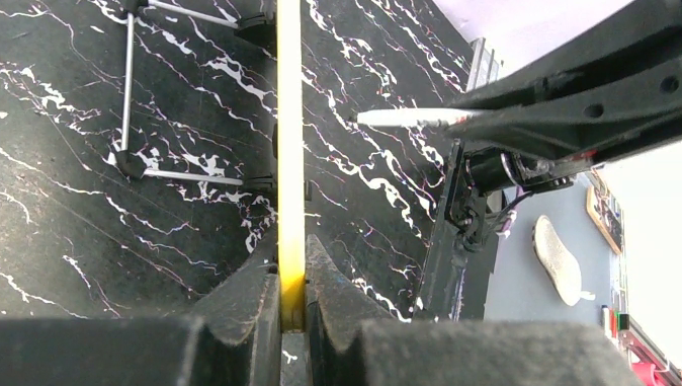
### the camera and pixel (204, 63) less than 10 inches apart?
no

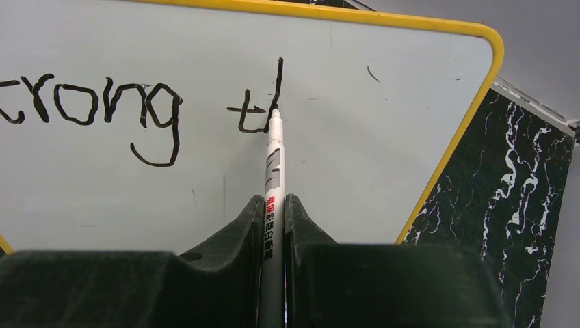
### the camera and pixel (25, 289) less than 2 inches apart?
yes

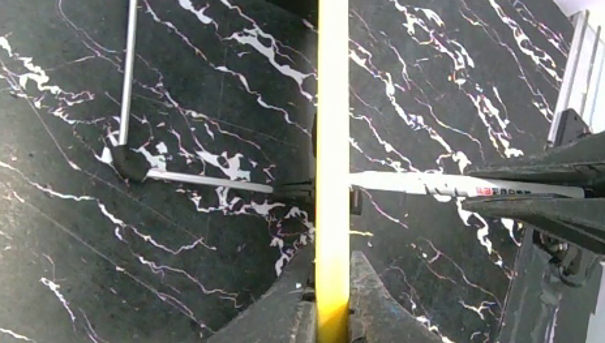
### the camera and pixel (595, 281) less than 60 inches apart?
yes

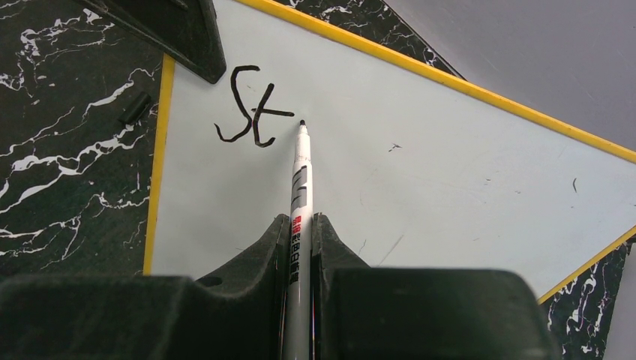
### the camera and pixel (169, 56) less than 10 inches apart?
yes

